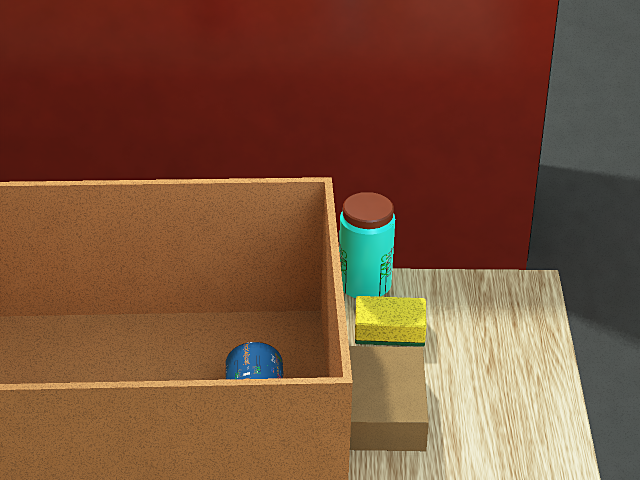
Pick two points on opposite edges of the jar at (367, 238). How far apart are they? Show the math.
True size ≈ 14.4 cm
Endpoints: (367, 192), (367, 295)
Size in pixels = 295 - 192 = 103 px
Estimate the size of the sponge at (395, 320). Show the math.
True size ≈ 9.4 cm
Endpoints: (355, 319), (425, 322)
Size in pixels = √((425 - 355)² + (322 - 319)²) = 70 px
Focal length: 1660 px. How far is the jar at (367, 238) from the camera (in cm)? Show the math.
Depth = focal length · true size / size in pixels = 1660 · 14.4 / 103 = 232.1 cm
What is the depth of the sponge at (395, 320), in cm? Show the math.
Depth = focal length · true size / size in pixels = 1660 · 9.4 / 70 = 222.9 cm
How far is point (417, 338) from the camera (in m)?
2.226
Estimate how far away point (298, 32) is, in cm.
248.9
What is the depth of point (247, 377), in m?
2.066
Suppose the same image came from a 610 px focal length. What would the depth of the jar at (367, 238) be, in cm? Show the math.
Depth = focal length · true size / size in pixels = 610 · 14.4 / 103 = 85.3 cm
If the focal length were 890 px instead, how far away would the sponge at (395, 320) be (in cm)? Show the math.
Depth = focal length · true size / size in pixels = 890 · 9.4 / 70 = 119.5 cm
